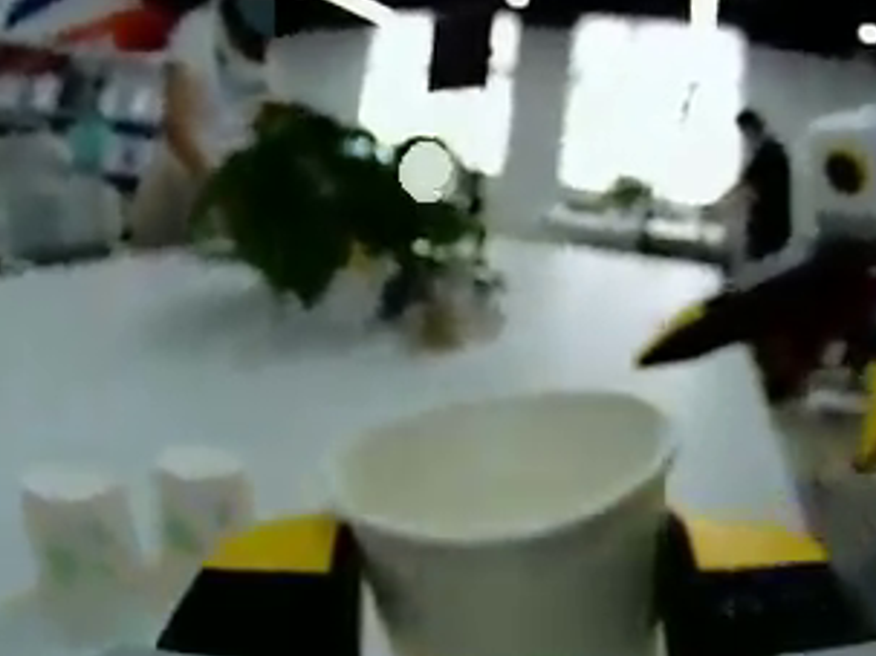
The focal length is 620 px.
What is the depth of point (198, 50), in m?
1.37
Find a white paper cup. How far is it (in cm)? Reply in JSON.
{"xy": [469, 585], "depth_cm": 8.1}
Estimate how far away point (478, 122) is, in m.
5.52
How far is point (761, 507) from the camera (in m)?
0.44
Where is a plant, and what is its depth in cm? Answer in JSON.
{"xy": [307, 200], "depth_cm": 70.1}
